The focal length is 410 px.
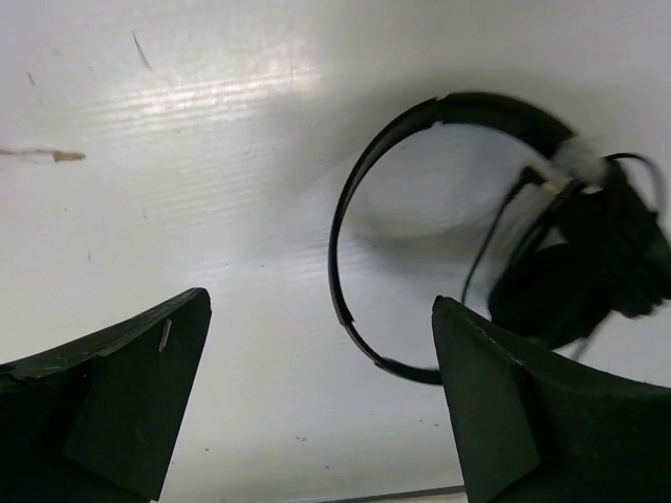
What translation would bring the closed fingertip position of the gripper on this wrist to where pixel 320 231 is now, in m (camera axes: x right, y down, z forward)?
(-0.003, -0.032, 0.108)

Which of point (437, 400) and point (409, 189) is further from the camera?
point (437, 400)

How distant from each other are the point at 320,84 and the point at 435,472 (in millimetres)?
323

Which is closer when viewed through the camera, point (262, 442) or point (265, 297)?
point (265, 297)

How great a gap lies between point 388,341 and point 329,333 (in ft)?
0.14

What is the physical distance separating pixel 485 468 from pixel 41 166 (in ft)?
0.90

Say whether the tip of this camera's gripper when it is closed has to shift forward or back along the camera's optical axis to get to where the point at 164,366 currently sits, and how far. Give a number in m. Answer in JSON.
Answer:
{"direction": "back", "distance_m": 0.034}

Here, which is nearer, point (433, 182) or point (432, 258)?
point (433, 182)

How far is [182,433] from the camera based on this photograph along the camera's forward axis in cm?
33.6

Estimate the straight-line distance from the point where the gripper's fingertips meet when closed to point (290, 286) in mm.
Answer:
128

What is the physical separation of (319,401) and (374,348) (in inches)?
2.62

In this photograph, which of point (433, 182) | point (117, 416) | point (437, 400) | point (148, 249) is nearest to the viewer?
point (117, 416)

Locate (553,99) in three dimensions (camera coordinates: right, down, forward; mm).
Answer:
(119, -86, 223)

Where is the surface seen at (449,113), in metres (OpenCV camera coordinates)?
(0.061, -0.076, 0.219)

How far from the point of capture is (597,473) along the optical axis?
0.06 meters

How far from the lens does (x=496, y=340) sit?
98mm

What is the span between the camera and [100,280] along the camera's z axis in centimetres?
27.4

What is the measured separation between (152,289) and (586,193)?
262mm

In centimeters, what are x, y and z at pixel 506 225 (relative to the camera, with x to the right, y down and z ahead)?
(10.6, -1.8, 25.5)

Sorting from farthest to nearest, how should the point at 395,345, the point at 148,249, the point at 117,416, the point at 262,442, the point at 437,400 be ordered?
the point at 262,442
the point at 437,400
the point at 395,345
the point at 148,249
the point at 117,416

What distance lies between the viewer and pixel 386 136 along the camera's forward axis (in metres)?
0.23

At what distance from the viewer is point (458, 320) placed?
0.385 ft

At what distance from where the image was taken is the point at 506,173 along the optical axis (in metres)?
0.24

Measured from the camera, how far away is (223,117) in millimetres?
229

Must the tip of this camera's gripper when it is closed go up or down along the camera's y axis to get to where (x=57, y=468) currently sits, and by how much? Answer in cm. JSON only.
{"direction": "down", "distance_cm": 2.1}

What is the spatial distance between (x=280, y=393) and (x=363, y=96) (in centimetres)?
22.1

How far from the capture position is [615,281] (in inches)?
7.42
